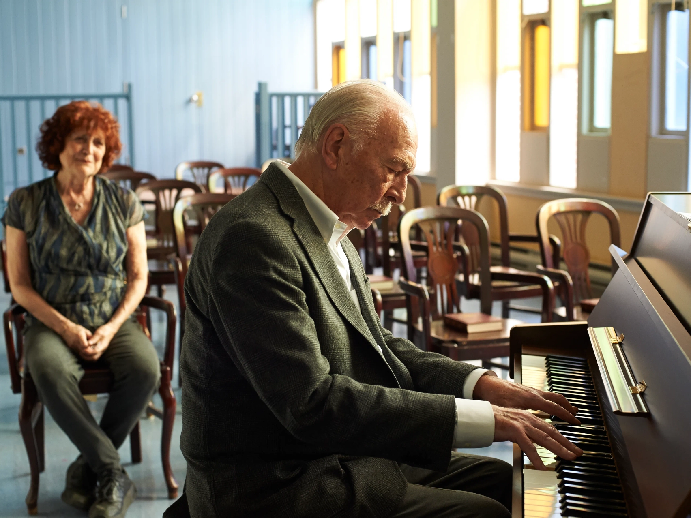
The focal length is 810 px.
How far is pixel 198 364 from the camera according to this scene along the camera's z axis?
1512 millimetres

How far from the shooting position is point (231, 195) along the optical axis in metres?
4.30

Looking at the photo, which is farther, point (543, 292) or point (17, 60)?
point (17, 60)

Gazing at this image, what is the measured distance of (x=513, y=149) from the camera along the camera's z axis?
7139 millimetres

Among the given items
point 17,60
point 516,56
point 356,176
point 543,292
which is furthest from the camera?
point 17,60

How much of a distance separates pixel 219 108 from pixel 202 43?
2.79 ft

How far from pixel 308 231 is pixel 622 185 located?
15.0 feet

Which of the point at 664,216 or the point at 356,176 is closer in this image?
the point at 356,176

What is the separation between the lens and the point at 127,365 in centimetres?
276

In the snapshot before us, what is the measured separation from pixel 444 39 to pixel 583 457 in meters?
6.31

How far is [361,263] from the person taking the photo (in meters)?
1.91

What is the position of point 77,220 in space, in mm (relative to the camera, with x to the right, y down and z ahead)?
(-987, -141, 2958)

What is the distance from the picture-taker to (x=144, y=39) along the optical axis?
10204mm

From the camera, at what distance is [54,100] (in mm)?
8784

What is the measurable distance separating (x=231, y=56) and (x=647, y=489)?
10231 mm

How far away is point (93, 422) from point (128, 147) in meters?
6.64

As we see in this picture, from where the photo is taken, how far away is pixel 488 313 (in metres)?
3.75

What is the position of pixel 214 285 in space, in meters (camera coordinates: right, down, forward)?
(-0.23, 0.05, 1.42)

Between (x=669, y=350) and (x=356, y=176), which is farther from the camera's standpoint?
(x=356, y=176)

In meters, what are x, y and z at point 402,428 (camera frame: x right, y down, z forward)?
(0.10, 0.30, 1.42)

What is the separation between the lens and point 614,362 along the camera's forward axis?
62.6 inches

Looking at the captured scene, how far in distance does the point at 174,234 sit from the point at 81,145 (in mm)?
1193

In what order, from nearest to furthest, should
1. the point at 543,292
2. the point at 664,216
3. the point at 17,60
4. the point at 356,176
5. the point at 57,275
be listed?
the point at 356,176 < the point at 664,216 < the point at 57,275 < the point at 543,292 < the point at 17,60
